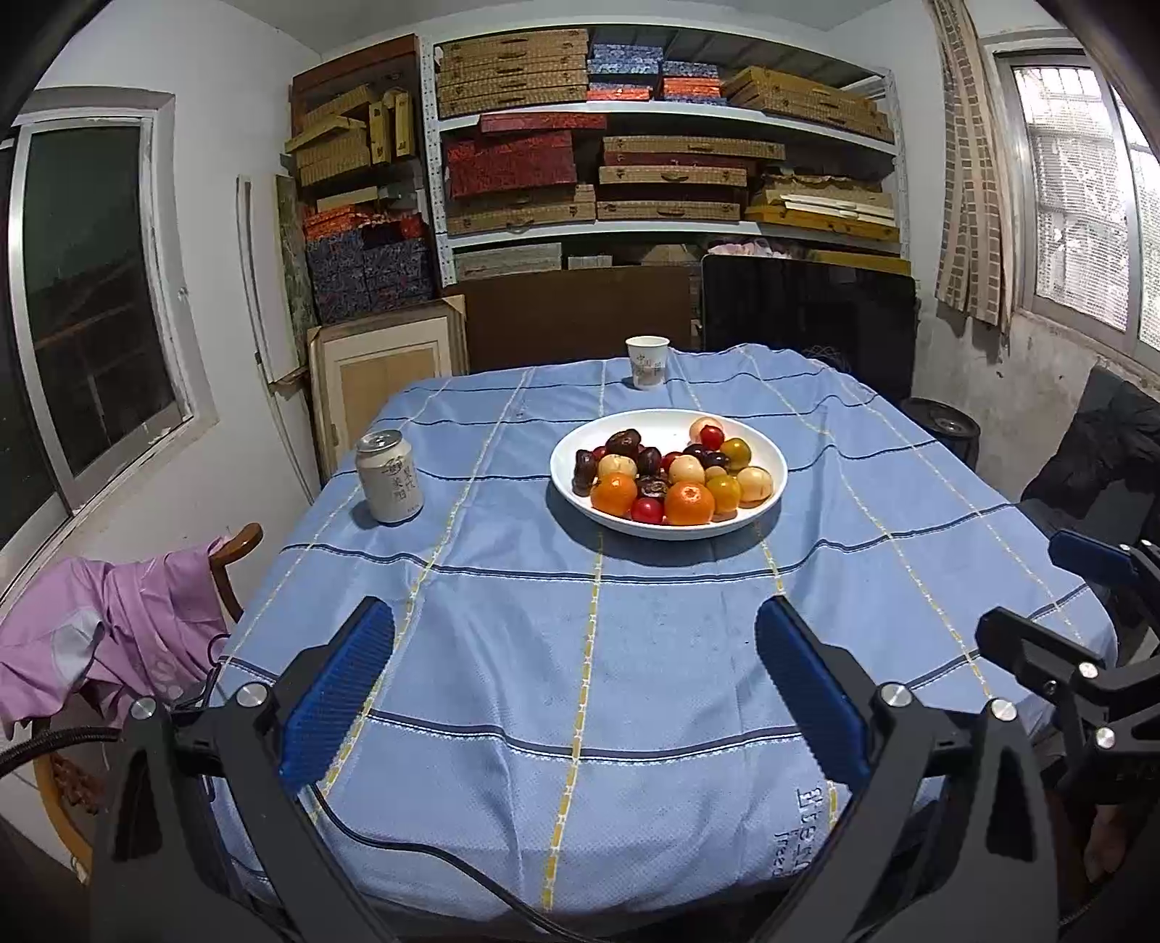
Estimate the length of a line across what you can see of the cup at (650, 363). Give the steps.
Real size: about 9.1 cm
Opposite edges: (646, 335), (655, 386)
Size in the image = sqrt((655 - 646)^2 + (386 - 335)^2) = 52 px
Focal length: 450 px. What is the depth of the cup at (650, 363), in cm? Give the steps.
Distance = focal length * real size / size in the image = 450 * 9.1 / 52 = 78.8 cm
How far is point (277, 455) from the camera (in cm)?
141.0
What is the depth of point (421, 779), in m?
0.214
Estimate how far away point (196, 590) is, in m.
0.526
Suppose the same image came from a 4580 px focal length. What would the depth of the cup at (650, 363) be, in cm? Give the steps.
Distance = focal length * real size / size in the image = 4580 * 9.1 / 52 = 801.5 cm
